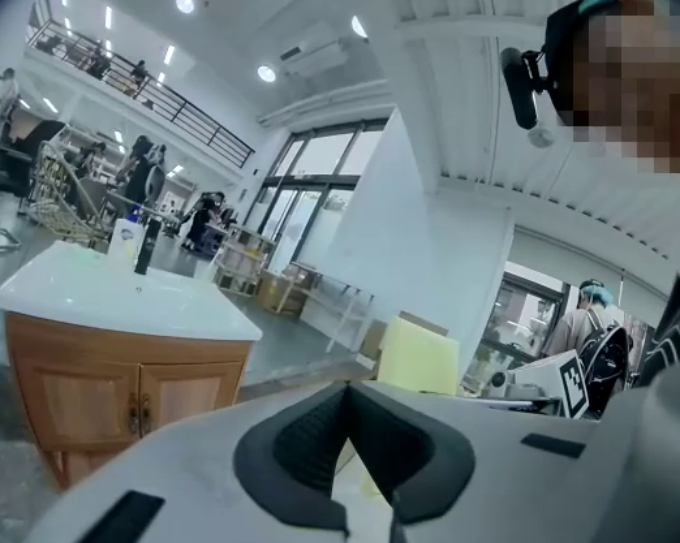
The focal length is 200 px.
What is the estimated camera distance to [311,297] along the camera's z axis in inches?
108.25

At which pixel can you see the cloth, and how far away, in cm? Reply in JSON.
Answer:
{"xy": [417, 354], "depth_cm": 14.9}

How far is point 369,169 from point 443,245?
182.4 cm

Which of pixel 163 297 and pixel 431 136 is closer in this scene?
pixel 163 297

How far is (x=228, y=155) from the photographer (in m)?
5.027

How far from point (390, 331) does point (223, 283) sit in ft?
9.051

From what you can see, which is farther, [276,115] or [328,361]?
[276,115]

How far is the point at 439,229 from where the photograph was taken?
237.0 cm

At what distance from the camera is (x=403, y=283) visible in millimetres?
2421

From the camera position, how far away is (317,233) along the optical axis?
3.769 m

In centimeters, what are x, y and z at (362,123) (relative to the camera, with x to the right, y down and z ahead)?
(52.4, -352.9, 408.3)

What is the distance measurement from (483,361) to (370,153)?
13.370 ft

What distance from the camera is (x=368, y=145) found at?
3.811 m

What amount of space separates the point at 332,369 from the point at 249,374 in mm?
902

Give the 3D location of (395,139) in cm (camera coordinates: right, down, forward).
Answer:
(95.8, -232.9, 307.7)

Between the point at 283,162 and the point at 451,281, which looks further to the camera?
the point at 283,162

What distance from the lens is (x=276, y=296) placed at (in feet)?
8.118

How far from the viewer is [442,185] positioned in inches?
95.38
